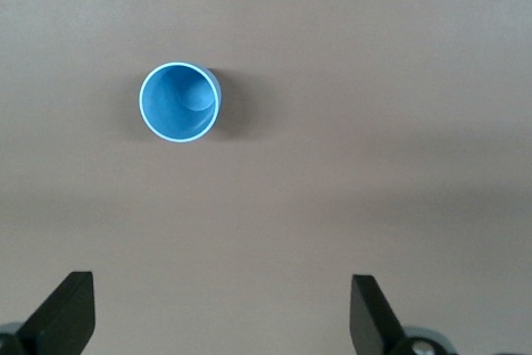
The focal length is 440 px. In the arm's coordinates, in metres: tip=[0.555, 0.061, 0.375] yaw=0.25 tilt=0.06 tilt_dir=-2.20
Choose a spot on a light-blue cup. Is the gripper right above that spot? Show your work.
Light-blue cup: at (180, 96)
Spot straight below the gripper: (258, 124)
Offset right in the picture ≈ -0.094 m
Offset up in the picture ≈ 0.035 m
Picture right, in the arm's axes = (cos(yaw), sin(yaw)) = (cos(0.25), sin(0.25)) = (0.969, 0.247)
Picture up, in the arm's axes = (-sin(yaw), cos(yaw)) = (-0.247, 0.969)
Move = offset right · picture right + offset up · picture up = -0.094 · (0.969, 0.247) + 0.035 · (-0.247, 0.969) = (-0.100, 0.011) m
Goal = tip + move = (0.555, 0.061) + (-0.100, 0.011) = (0.455, 0.072) m
Distance to move = √((-0.100)² + 0.011²) = 0.101 m
Lined up (within 0.02 m)? 0.101 ≥ 0.02, so no
